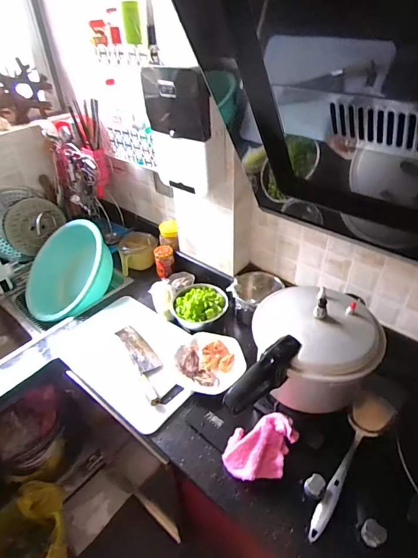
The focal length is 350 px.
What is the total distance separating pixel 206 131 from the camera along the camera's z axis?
2.742 feet

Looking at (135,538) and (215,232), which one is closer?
(215,232)

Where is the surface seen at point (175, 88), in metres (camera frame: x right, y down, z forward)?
(-0.074, -0.425, 0.786)

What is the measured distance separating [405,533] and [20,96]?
163.4 centimetres

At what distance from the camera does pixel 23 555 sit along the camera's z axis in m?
1.13

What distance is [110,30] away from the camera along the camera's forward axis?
3.154ft

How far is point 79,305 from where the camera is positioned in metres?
1.16

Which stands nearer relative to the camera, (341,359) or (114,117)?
(341,359)

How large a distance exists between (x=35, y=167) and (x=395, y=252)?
4.327 feet

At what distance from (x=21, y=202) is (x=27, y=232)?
0.394 feet

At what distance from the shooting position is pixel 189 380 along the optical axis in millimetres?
935

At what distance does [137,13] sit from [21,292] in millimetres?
1006

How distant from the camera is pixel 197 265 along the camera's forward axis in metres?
1.19

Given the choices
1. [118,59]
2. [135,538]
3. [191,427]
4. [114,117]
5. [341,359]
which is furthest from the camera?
[135,538]

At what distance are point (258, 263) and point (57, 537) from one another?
1.06 m

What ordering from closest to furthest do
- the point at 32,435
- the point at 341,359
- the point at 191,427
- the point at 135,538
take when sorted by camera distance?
the point at 341,359
the point at 191,427
the point at 32,435
the point at 135,538

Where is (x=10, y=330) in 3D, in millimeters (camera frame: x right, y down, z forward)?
(-756, 198, 1345)

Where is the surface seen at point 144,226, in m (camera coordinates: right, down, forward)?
(-0.260, -0.213, 1.426)

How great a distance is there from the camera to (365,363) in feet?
2.25

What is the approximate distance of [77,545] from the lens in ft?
4.36

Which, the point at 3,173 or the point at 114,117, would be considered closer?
the point at 114,117

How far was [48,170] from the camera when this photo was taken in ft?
4.74

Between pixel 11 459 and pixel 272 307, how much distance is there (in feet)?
3.42
